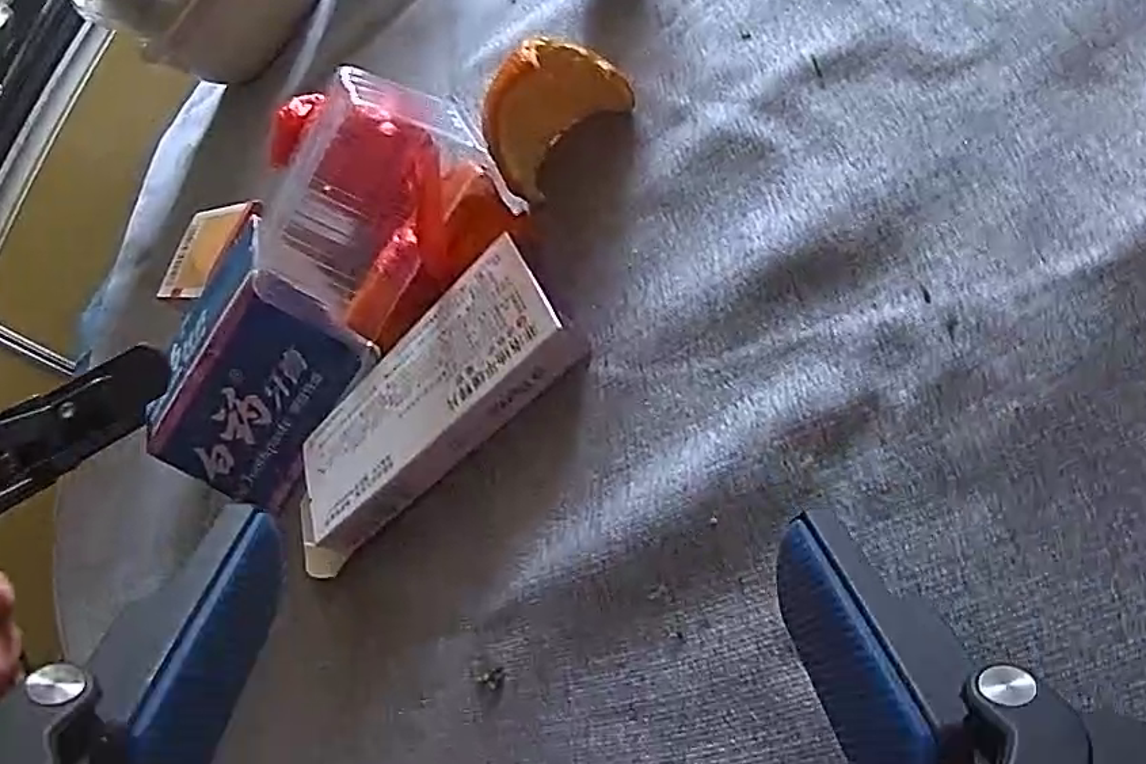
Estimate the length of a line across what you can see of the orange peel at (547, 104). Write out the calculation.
Real size ≈ 4.6 cm
Edge pixels: (492, 157), (599, 55)
Size in the image = √((599 − 492)² + (157 − 55)²) = 148 px
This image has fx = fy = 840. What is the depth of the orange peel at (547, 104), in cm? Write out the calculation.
Depth = focal length × real size / size in the image = 840 × 4.6 / 148 = 26.1 cm
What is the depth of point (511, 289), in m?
0.238
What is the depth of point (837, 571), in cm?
9.9
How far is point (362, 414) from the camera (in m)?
0.256
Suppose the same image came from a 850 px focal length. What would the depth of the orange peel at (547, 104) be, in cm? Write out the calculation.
Depth = focal length × real size / size in the image = 850 × 4.6 / 148 = 26.4 cm
